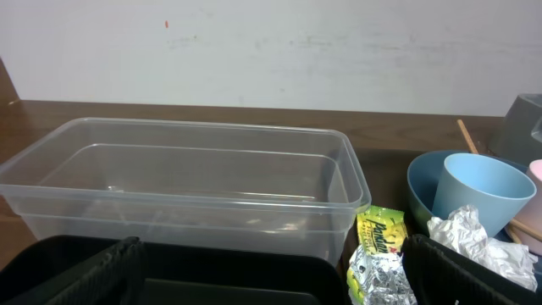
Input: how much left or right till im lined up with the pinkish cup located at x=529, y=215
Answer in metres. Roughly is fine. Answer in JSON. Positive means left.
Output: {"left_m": -0.26}
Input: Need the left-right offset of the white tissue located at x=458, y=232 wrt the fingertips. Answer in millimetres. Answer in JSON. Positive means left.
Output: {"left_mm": -159}
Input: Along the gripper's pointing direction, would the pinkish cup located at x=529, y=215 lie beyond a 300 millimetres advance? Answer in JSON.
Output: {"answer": false}
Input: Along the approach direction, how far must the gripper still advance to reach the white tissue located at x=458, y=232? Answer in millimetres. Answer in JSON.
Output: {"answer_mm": 108}
